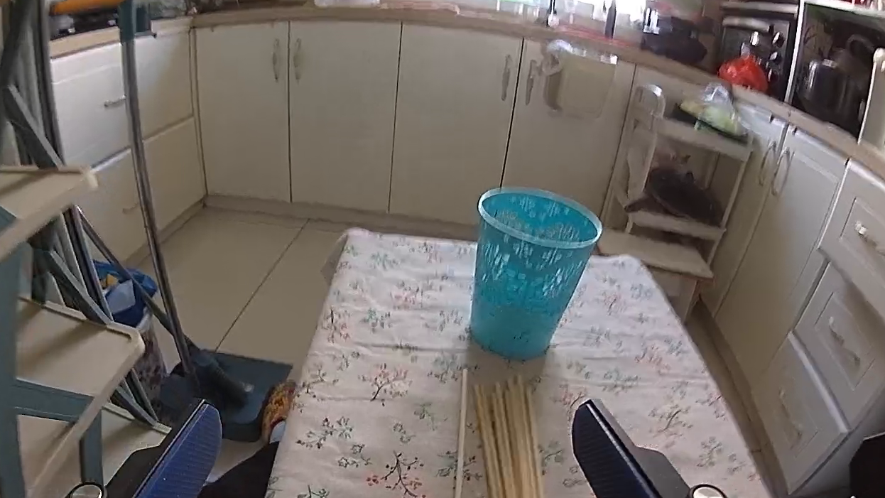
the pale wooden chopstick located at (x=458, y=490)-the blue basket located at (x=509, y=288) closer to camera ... pale wooden chopstick
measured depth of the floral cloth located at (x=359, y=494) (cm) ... 33.1
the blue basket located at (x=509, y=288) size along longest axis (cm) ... 19.5
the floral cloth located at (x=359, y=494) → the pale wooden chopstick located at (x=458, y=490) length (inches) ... 3.3
